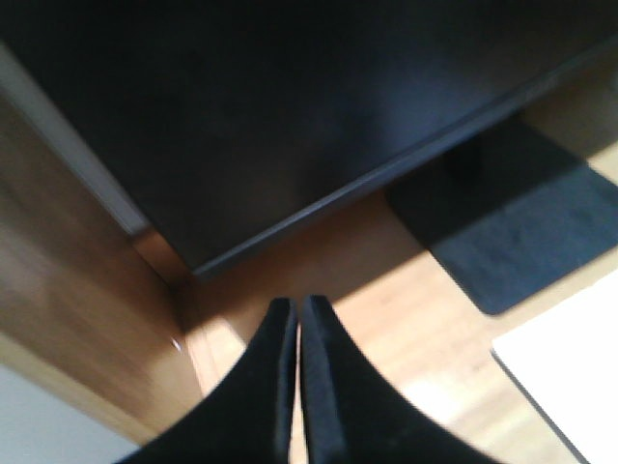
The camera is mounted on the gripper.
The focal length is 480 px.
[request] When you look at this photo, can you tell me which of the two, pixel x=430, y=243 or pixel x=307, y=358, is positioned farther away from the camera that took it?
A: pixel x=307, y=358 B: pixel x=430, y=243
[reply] B: pixel x=430, y=243
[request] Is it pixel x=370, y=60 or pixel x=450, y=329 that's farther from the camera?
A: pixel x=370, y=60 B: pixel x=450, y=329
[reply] B: pixel x=450, y=329
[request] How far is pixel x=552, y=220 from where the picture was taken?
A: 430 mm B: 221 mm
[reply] A: 430 mm
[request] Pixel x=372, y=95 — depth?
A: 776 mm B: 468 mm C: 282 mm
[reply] C: 282 mm
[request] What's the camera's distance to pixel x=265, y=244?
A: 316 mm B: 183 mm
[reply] A: 316 mm
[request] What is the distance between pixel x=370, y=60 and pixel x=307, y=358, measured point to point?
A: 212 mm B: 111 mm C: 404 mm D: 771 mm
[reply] A: 212 mm
